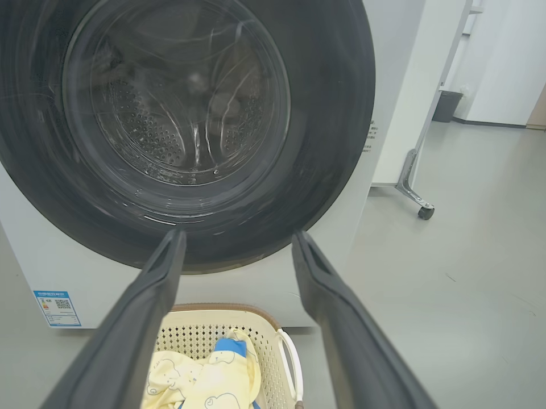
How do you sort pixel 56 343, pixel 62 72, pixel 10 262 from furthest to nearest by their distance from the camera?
pixel 10 262 > pixel 56 343 > pixel 62 72

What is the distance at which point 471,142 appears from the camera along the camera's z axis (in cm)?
238.0

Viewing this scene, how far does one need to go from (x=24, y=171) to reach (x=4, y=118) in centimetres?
6.8

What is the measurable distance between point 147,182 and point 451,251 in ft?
3.233

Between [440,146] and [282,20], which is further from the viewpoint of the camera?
[440,146]

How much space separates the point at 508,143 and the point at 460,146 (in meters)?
0.573

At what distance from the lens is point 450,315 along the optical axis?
0.747 m

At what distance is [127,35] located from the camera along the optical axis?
309 mm

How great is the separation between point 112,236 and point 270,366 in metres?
0.330

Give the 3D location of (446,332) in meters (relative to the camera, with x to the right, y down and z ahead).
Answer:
(0.398, 0.296, 0.698)

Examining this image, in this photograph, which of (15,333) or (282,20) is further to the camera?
(15,333)

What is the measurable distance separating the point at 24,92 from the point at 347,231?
0.493 m

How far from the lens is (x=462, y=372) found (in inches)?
24.07

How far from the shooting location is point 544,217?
130.2 cm

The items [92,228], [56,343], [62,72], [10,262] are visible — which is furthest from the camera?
[10,262]

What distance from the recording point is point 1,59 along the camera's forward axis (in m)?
0.257

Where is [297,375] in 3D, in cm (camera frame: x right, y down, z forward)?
(3.2, 23.1, 38.9)

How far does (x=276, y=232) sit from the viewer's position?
0.417 m

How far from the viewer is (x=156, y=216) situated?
40.9 centimetres

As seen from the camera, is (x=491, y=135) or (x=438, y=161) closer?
(x=438, y=161)

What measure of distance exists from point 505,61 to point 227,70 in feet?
11.499

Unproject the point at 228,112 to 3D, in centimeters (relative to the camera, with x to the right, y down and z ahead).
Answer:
(-6.4, -13.3, 39.5)

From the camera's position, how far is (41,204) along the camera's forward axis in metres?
0.342
